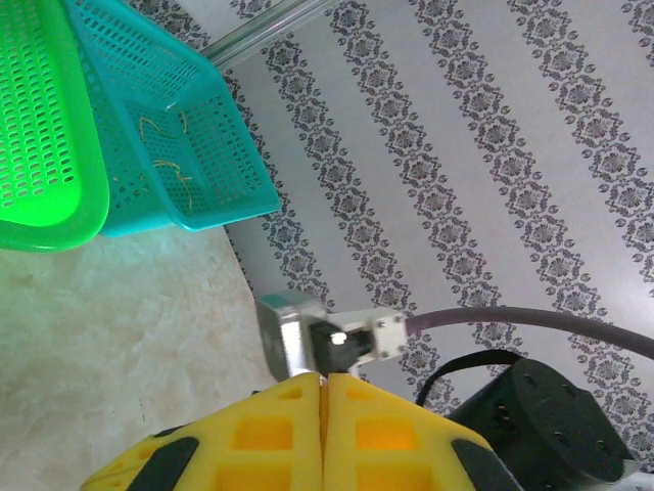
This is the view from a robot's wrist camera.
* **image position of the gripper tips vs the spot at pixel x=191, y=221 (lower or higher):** lower
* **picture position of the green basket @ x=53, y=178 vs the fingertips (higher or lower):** higher
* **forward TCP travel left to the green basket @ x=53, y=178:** 8.2 inches
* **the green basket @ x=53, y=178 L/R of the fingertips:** left
